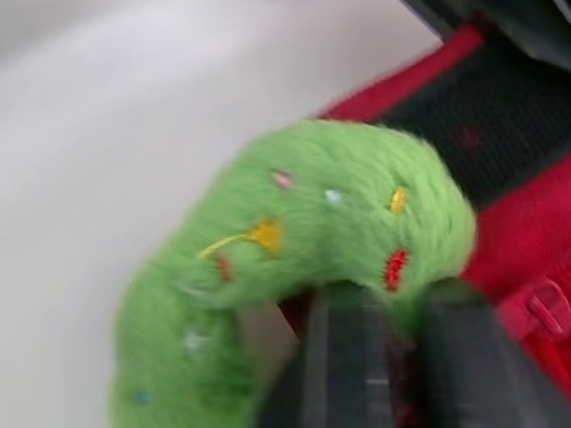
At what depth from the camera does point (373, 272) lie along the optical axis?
0.089 m

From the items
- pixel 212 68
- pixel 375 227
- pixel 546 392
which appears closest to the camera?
pixel 546 392

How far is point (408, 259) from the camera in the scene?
89 millimetres

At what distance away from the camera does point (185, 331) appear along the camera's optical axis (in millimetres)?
99

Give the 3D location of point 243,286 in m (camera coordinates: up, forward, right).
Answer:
(-0.012, 0.096, -0.007)

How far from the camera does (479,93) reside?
0.368 ft

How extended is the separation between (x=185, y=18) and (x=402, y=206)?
0.115m

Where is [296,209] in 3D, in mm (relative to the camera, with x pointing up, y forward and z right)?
(1, 93, 2)

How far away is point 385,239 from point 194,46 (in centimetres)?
10.6

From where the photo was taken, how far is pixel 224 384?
3.92 inches

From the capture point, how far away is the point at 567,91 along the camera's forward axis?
107 millimetres

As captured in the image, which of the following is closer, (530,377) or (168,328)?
(530,377)

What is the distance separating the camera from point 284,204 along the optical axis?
9.4 centimetres

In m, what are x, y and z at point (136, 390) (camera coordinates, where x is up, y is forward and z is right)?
(-0.031, 0.103, -0.026)

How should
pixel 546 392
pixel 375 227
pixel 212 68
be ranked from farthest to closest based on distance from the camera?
1. pixel 212 68
2. pixel 375 227
3. pixel 546 392

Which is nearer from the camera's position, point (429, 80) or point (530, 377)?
point (530, 377)

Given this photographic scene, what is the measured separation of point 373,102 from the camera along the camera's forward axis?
118 mm

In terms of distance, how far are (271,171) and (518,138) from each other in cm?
4.8

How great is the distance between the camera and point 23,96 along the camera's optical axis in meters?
0.176

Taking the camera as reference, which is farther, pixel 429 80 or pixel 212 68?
pixel 212 68

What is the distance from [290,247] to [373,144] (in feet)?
0.068

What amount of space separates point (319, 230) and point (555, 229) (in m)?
0.046
